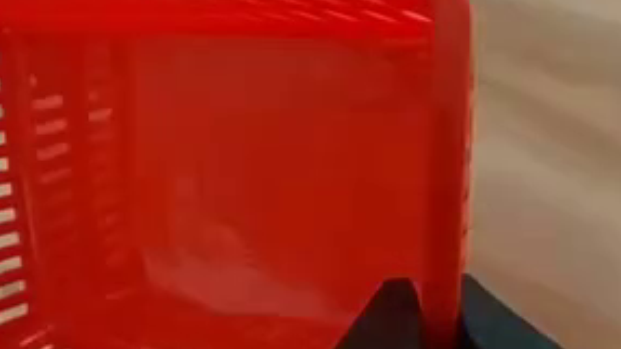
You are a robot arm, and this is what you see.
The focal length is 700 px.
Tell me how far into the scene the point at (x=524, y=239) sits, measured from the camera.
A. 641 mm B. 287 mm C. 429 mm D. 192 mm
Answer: B. 287 mm
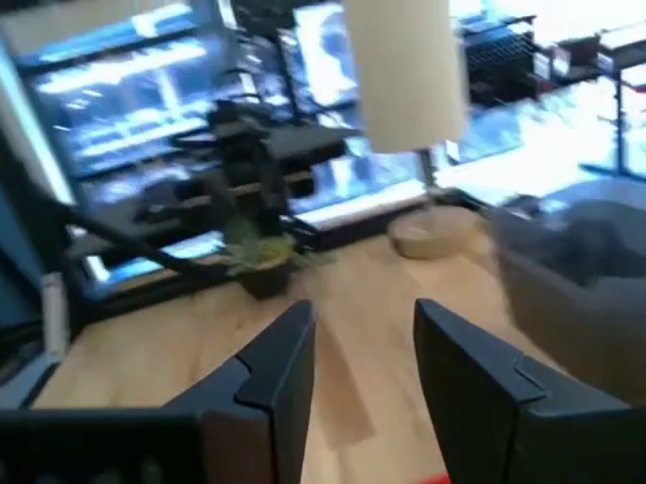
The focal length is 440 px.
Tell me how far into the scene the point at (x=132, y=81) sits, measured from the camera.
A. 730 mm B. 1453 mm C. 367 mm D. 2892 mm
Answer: D. 2892 mm
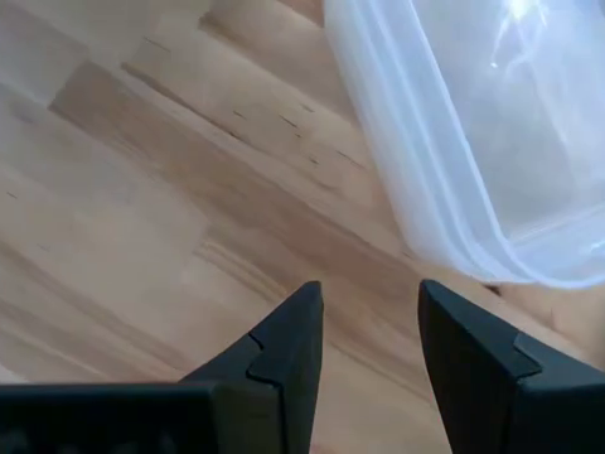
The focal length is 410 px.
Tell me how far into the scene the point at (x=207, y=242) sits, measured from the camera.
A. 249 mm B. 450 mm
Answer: A. 249 mm
